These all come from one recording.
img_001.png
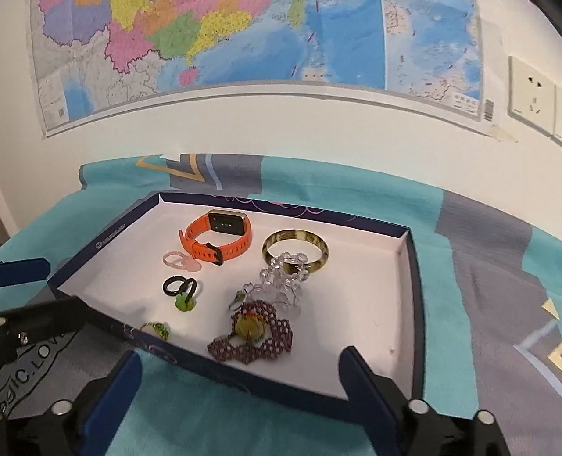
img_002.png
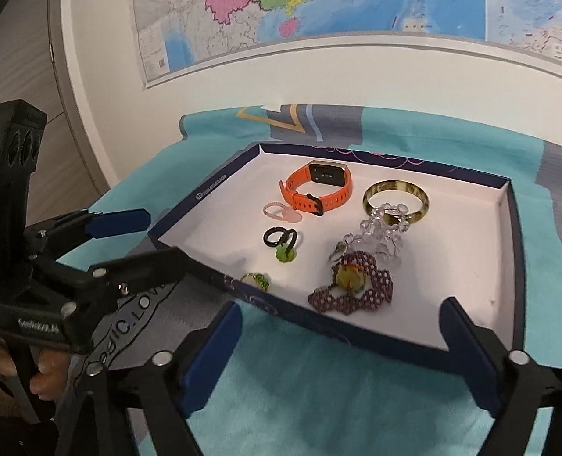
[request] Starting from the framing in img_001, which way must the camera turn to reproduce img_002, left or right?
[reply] Left
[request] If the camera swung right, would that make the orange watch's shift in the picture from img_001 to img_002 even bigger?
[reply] No
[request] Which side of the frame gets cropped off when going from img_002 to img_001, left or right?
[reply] Left
